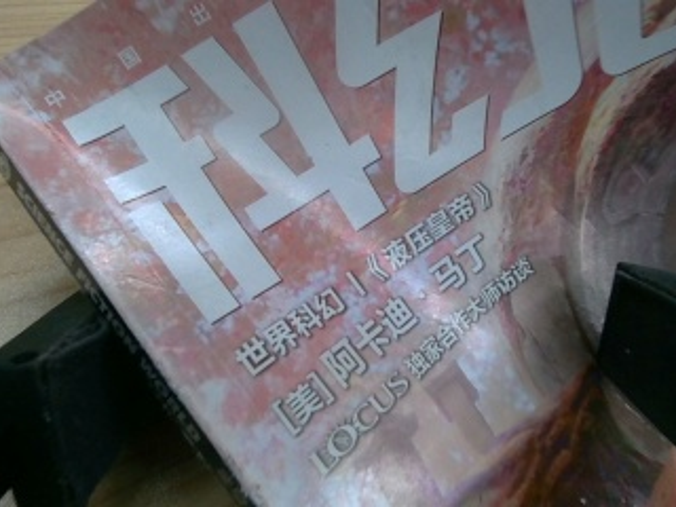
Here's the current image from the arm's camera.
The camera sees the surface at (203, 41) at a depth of 8 cm.
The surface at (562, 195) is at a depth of 9 cm.
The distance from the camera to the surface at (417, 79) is 8 cm.
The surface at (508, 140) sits 9 cm from the camera.
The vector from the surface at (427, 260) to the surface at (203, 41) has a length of 5 cm.
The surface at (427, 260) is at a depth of 8 cm.
